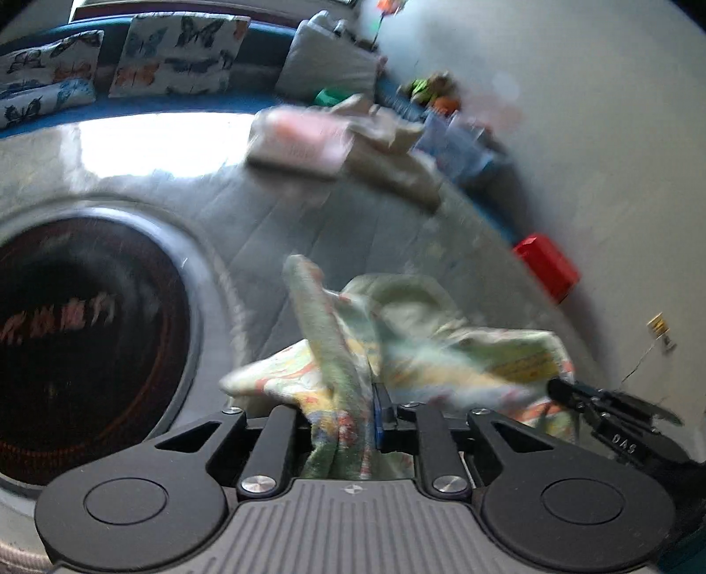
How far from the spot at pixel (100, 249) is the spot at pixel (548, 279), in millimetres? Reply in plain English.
Going straight from the spot at pixel (548, 279) to the spot at pixel (100, 249) covers 1378 mm.
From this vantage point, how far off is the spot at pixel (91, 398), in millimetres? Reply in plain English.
The camera sees the spot at pixel (91, 398) at a depth of 147 mm.
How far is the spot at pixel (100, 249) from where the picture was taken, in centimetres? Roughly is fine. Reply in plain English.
The camera is separated from the spot at pixel (100, 249) by 20 cm.
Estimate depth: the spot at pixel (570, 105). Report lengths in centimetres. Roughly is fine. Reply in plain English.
Seen from the camera, the spot at pixel (570, 105) lies at a depth of 109 cm.
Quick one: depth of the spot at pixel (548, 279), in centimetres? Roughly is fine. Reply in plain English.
The distance from the camera to the spot at pixel (548, 279) is 116 cm.
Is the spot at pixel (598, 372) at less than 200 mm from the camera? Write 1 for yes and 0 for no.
0
